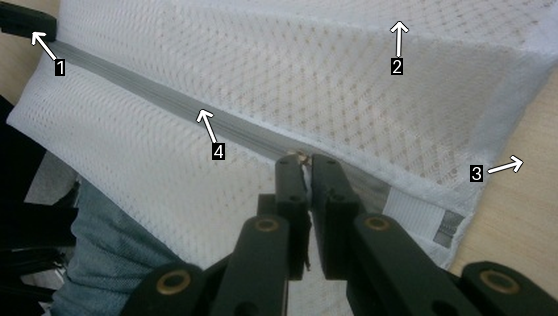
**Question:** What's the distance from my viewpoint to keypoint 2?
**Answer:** It's roughly 14.5 centimetres from the lens.

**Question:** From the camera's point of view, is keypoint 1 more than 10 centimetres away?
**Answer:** yes

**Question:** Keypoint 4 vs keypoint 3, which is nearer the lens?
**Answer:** Keypoint 3 is the nearer one.

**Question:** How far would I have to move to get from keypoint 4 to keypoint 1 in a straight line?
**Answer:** Straight line: 21.6 centimetres.

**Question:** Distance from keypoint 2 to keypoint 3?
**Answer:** That's roughly 8.5 centimetres.

